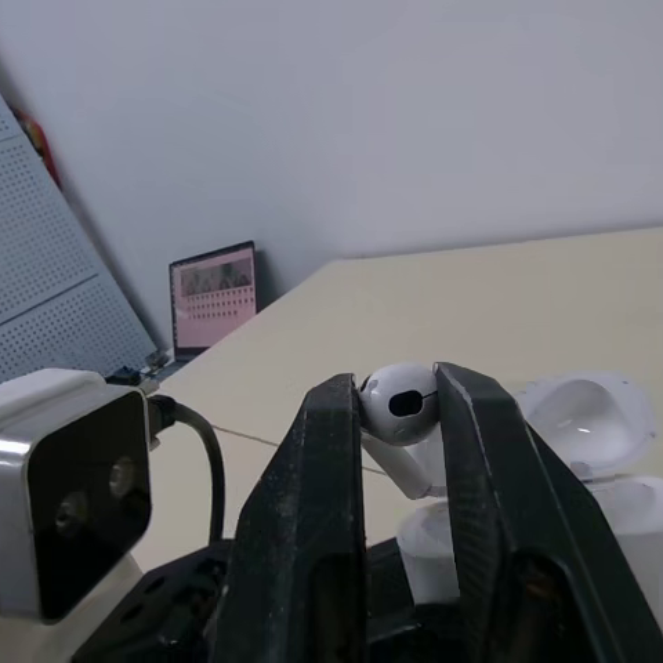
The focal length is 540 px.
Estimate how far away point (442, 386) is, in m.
0.094
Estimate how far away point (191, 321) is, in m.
1.036
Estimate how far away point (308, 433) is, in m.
0.076
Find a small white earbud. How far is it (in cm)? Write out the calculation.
Position in the image: (399, 399)
Edges: (395, 365), (403, 445)
Apparent span = sqrt((403 - 395)**2 + (445 - 365)**2) = 80 px
Real span ~ 1.4 cm
Depth = focal length * real span / apparent span = 540 * 1.4 / 80 = 9.4 cm
